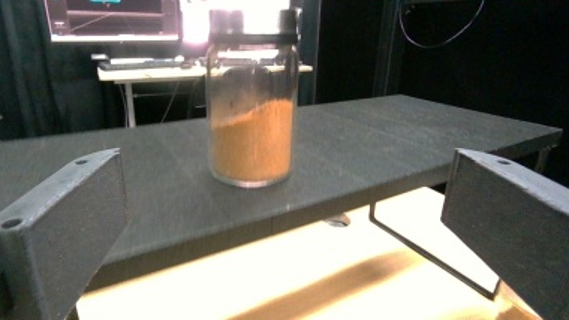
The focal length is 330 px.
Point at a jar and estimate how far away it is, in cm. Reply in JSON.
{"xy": [252, 54], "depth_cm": 21.1}
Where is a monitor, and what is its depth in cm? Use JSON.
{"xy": [110, 0], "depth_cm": 192.7}
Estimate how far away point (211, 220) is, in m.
0.187
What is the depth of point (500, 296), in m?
0.333
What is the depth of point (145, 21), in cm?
206.5
